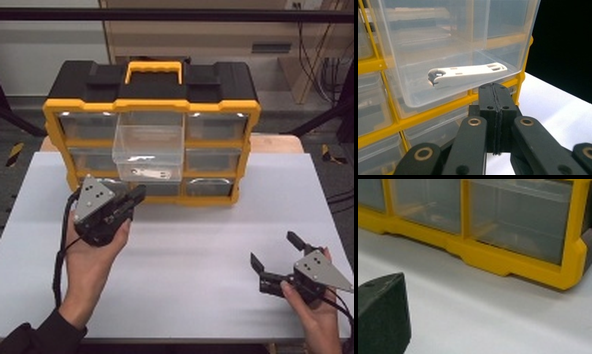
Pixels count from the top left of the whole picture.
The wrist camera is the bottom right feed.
1. What depth would a depth sensor at the camera report for the cabinet at (464, 189) (metres)? Round it.
0.31 meters
2. Is pixel (498, 235) less than 0.6 meters away from where the picture was taken? (Y/N)
Y
3. Find the depth of pixel (427, 280). In metres, please. Round it.
0.31 meters
4. What's the camera's distance to pixel (405, 262) (metres)? Round it.
0.34 meters
5. Looking at this photo, what's the depth of pixel (387, 328) (metres)? Round it.
0.08 meters
